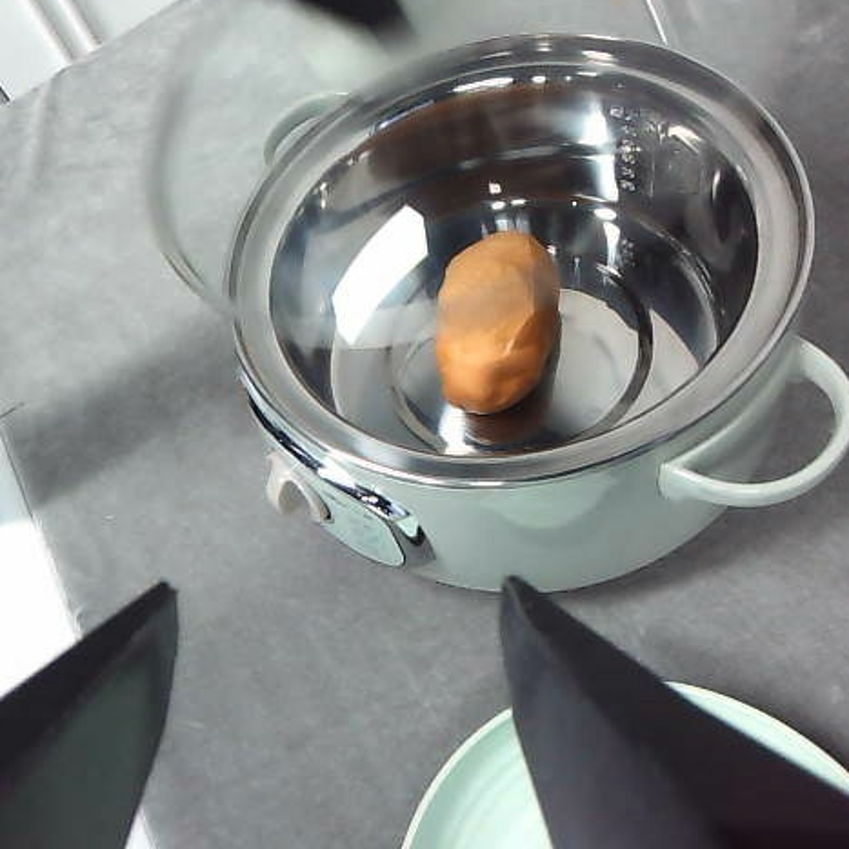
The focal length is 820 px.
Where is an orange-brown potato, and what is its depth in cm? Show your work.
Pixel: (499, 289)
Endpoints: (498, 233), (498, 409)
Size in pixels = 409 - 233 = 176 px
Actual size ≈ 8.3 cm
Depth = focal length * actual size / size in pixels = 820 * 8.3 / 176 = 38.7 cm
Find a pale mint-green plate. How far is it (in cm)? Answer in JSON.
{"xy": [479, 802], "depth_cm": 35.2}
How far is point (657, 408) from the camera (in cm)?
28.9
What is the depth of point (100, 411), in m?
0.53
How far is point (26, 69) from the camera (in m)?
1.43
